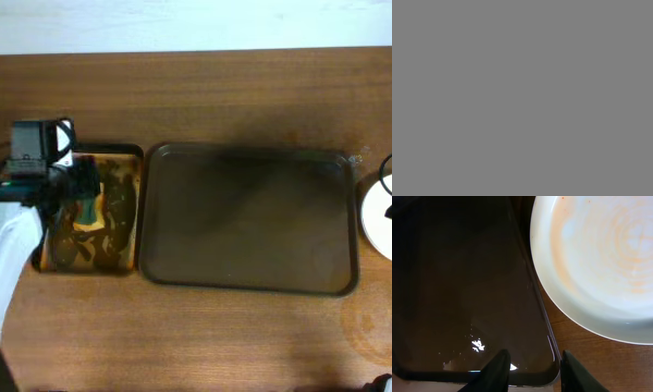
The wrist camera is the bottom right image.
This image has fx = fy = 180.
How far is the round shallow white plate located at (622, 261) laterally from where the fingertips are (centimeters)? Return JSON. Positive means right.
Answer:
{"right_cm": 8.5}
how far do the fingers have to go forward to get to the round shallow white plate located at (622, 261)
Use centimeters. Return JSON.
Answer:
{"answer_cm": 9.5}
